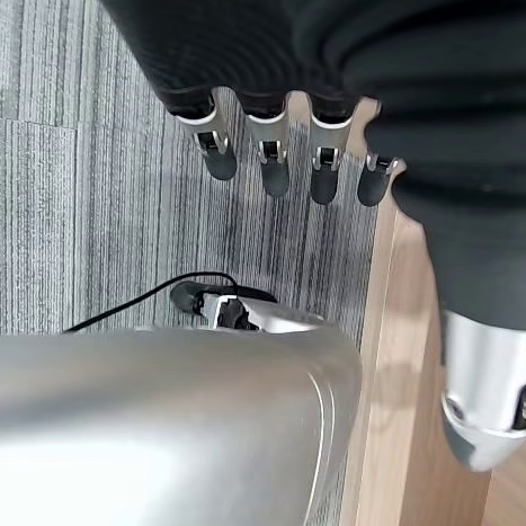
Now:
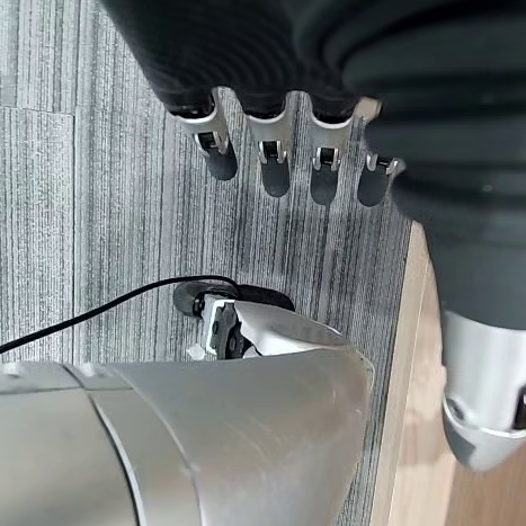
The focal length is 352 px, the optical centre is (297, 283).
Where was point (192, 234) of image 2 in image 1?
[187, 240]
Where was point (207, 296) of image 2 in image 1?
[206, 295]
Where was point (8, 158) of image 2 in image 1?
[9, 168]
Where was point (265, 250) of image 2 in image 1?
[252, 254]
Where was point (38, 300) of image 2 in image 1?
[38, 303]
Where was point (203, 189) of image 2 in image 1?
[198, 199]
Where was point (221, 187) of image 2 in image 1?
[215, 196]
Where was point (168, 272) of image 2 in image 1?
[165, 274]
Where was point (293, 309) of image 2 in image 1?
[278, 305]
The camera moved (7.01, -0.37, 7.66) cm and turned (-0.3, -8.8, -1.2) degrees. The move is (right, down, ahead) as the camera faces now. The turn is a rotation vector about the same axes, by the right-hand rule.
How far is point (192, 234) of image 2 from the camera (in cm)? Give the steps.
In image 1: (187, 240)
Lens distortion: small
With the camera's turn undone = (187, 240) rotated by (0.3, 8.8, 1.2) degrees = (245, 238)
Shift in x = 245 − 192 = 53 px
Pixels from centre = 245 − 297 = -52 px
Depth = (focal length × move right − pixels from centre × move ahead) ÷ shift = (352 × 7.01 − (-52) × 7.66) ÷ 53 = (2467.52 − (-398.32)) ÷ 53 = 2865.84 ÷ 53 = 54.1 cm
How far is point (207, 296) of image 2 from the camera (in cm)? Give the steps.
In image 1: (206, 295)
Lens distortion: small
With the camera's turn undone = (206, 295) rotated by (0.3, 8.8, 1.2) degrees = (262, 292)
Shift in x = 262 − 207 = 55 px
Pixels from centre = 262 − 297 = -35 px
Depth = (focal length × move right − pixels from centre × move ahead) ÷ shift = (352 × 7.01 − (-35) × 7.66) ÷ 55 = (2467.52 − (-268.1)) ÷ 55 = 2735.62 ÷ 55 = 49.7 cm
